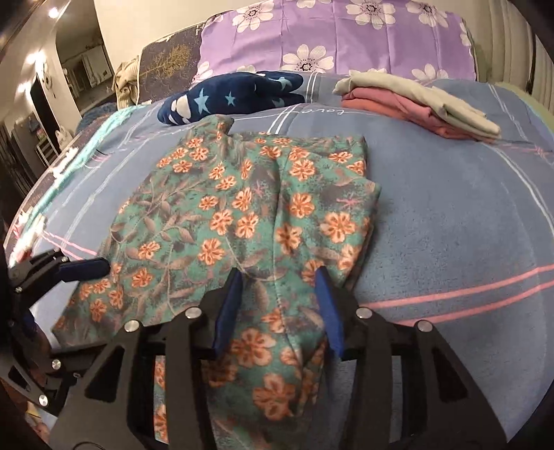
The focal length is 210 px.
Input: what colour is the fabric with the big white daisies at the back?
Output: Light purple
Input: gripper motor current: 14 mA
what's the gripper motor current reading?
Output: The gripper motor current reads 14 mA.
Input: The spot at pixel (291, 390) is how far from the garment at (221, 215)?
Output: 11.5 centimetres
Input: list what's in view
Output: Green floral cloth, star-print navy cloth, folded beige and pink cloths, purple daisy fabric, blue striped bedding, black gripper fingers
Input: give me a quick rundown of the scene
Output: Black gripper fingers with blue tips are at a rumpled floral cloth lying on a blue striped surface that looks like a bed. Other folded fabrics sit further back, in front of a patterned backdrop. Part of a room with a doorway shows at the upper left.
